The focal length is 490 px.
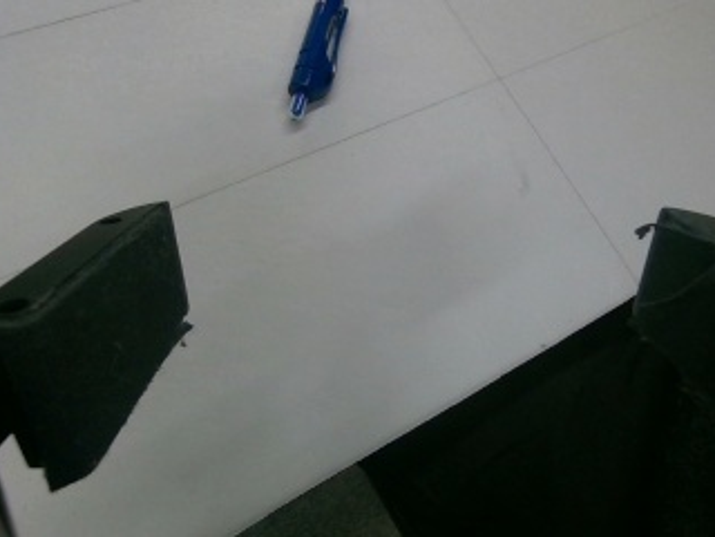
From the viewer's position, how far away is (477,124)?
0.203m

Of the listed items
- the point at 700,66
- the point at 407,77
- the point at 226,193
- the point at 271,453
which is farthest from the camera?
the point at 700,66

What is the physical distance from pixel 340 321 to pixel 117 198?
0.091 meters

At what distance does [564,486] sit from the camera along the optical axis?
0.542 ft

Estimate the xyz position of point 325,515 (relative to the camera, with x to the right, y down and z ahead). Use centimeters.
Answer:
(-1.0, 7.7, 15.1)

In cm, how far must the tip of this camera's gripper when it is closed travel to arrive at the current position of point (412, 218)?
8.1

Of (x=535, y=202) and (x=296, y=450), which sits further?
(x=535, y=202)

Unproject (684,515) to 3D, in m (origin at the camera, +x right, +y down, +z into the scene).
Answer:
(0.114, 0.086, 0.162)

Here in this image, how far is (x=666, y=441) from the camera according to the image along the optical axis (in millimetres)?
171

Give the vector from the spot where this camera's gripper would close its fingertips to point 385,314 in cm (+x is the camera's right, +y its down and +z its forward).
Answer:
(0.1, 2.1, 6.6)

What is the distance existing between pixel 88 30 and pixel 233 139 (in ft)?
0.246

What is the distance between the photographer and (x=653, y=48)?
8.95 inches

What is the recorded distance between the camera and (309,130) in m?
0.193

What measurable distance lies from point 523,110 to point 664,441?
5.61 inches

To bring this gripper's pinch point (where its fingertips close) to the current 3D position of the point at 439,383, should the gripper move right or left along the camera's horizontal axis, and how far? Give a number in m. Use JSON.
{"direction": "right", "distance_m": 0.019}

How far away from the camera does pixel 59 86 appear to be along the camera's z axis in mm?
187

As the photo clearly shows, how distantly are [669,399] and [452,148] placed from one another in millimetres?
127

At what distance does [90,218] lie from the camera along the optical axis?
0.172m

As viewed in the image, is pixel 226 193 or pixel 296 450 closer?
pixel 296 450

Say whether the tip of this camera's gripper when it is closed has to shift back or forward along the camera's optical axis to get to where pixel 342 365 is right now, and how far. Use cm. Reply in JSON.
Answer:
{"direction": "forward", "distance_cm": 5.8}

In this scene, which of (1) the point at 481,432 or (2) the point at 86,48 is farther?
(2) the point at 86,48

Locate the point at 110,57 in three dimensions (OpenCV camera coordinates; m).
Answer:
(-0.097, -0.083, 0.193)

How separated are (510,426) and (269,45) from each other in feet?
0.580

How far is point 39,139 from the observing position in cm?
17.9

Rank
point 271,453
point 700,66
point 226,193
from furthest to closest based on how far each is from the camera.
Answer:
1. point 700,66
2. point 226,193
3. point 271,453

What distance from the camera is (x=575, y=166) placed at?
20.2 centimetres

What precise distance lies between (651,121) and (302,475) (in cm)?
20.9
